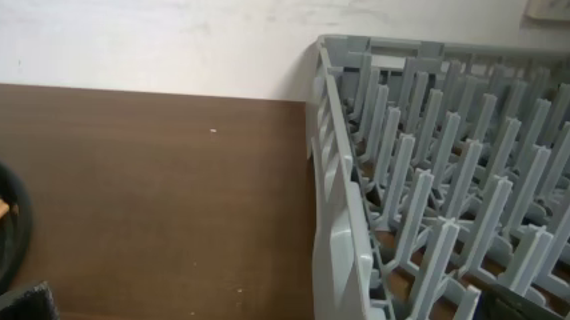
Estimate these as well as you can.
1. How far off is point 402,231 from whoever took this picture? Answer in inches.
I'd say 13.5 in.
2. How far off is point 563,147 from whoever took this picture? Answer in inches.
I'd say 16.2 in.
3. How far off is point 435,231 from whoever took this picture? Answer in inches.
I'd say 10.1 in.
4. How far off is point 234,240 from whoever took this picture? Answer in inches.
I'd say 14.4 in.
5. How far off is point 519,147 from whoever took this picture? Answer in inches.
I'd say 19.6 in.
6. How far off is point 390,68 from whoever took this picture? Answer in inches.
I'd say 23.3 in.
